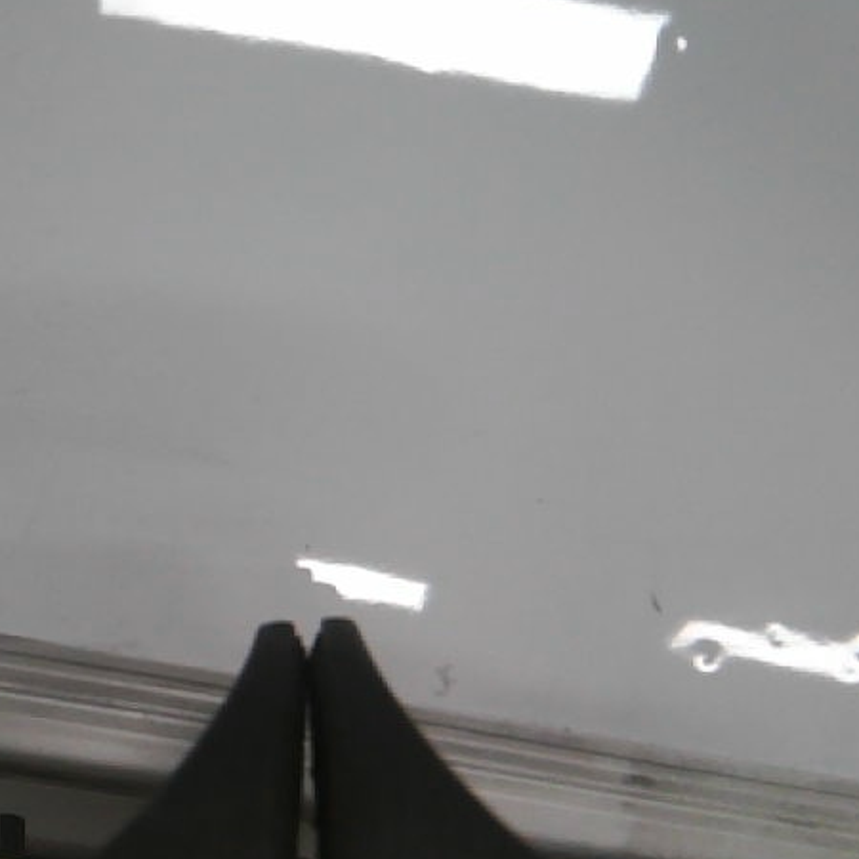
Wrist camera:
Query: Per the end effector's camera, does it need to go up or down to point at the board at (x=270, y=279)?
Result: Up.
Query: How far forward is the board at (x=270, y=279), measured from the fingertips along where the gripper points? No need to be exact.
Result: Roughly 63mm.
Query: How far sideways must you move the gripper to be aligned with the board at (x=270, y=279)? No need to be exact.
Result: Left: 7mm.
